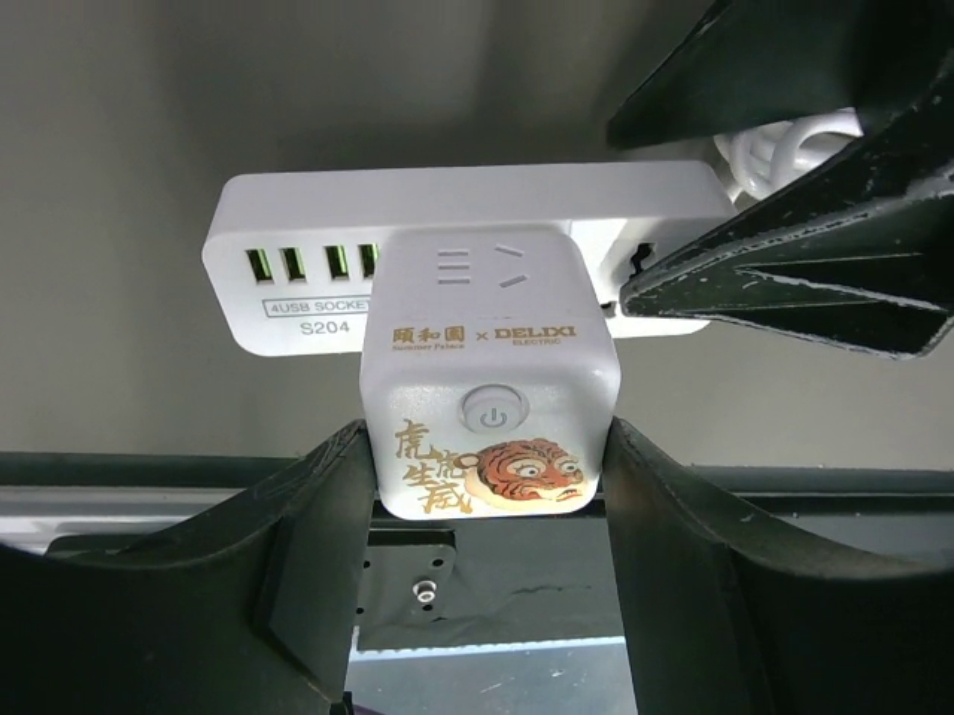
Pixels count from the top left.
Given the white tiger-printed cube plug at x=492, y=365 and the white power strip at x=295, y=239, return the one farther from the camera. white power strip
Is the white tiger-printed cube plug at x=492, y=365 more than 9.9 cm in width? no
